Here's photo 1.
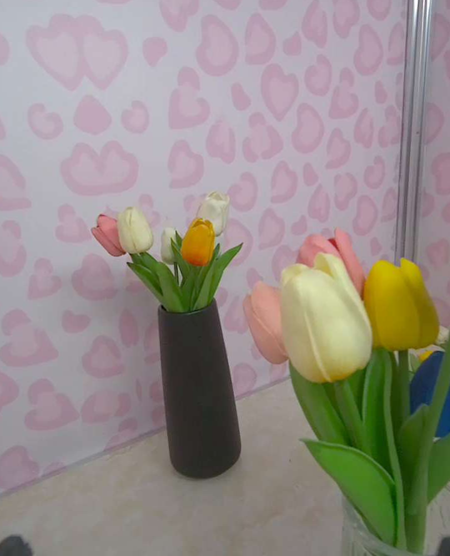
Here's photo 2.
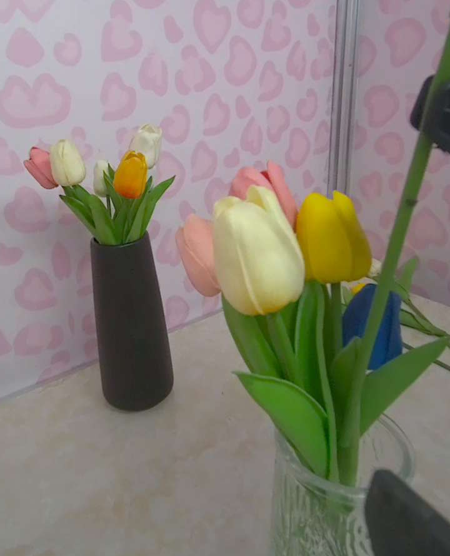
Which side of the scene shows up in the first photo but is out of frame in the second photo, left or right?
left
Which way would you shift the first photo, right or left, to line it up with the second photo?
left
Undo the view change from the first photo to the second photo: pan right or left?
left
